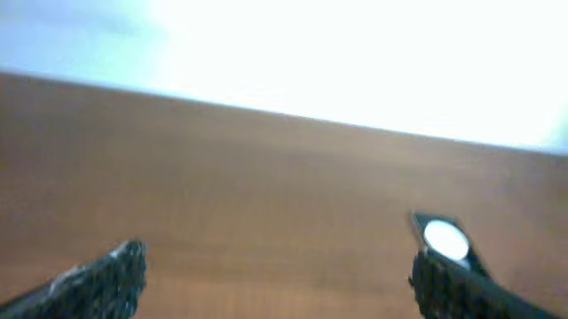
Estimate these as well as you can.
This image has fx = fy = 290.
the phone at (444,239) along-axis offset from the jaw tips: 24 centimeters
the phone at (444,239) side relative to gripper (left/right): Right
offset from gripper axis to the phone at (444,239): Right 23 centimeters; down 21 centimeters
